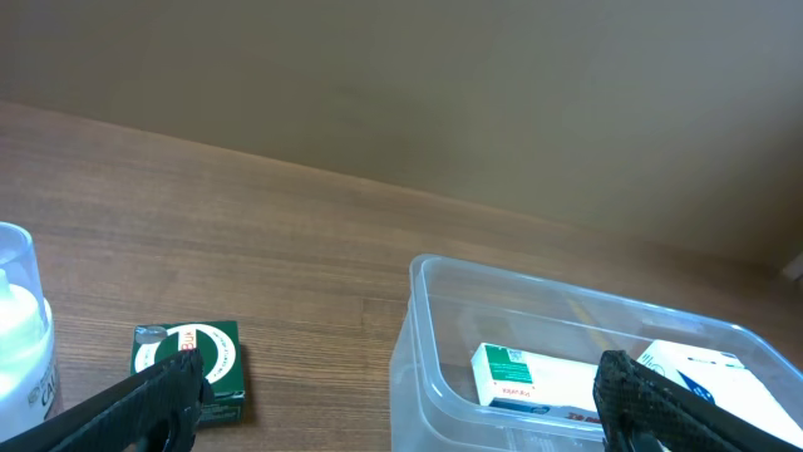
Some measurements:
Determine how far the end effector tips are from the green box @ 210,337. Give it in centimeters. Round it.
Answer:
22 centimeters
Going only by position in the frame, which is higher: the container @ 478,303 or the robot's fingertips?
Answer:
the container @ 478,303
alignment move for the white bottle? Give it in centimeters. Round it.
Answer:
left by 14 centimeters; down by 4 centimeters
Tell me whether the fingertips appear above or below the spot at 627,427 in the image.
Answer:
above
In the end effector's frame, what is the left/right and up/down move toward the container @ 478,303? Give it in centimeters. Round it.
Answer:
right by 6 centimeters; down by 12 centimeters
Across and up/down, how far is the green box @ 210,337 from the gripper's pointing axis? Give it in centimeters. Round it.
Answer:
left by 13 centimeters; down by 11 centimeters
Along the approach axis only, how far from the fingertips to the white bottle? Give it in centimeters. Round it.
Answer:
4 centimeters
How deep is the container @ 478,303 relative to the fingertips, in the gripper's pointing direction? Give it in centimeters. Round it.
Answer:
18 centimeters
